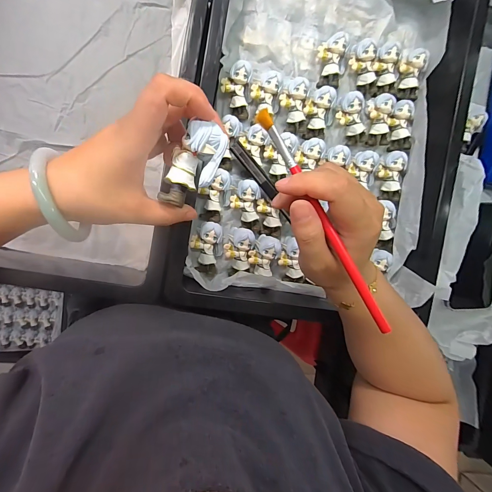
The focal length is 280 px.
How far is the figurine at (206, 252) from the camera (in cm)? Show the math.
Edge pixels: (213, 221), (199, 271)
Actual size ≈ 6.3 cm
Apparent size = √((213 - 199)² + (271 - 221)²) = 52 px
Depth = focal length × actual size / apparent size = 280 × 6.3 / 52 = 33.9 cm
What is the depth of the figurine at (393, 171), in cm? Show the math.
Edge pixels: (396, 150), (385, 195)
Actual size ≈ 6.1 cm
Apparent size = √((396 - 385)² + (195 - 150)²) = 46 px
Depth = focal length × actual size / apparent size = 280 × 6.1 / 46 = 37.1 cm
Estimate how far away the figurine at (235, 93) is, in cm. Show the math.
Edge pixels: (242, 59), (238, 118)
Actual size ≈ 7.0 cm
Apparent size = √((242 - 238)² + (118 - 59)²) = 59 px
Depth = focal length × actual size / apparent size = 280 × 7.0 / 59 = 33.2 cm
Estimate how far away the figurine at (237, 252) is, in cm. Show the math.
Edge pixels: (239, 227), (238, 271)
Actual size ≈ 5.4 cm
Apparent size = √((239 - 238)² + (271 - 227)²) = 44 px
Depth = focal length × actual size / apparent size = 280 × 5.4 / 44 = 34.4 cm
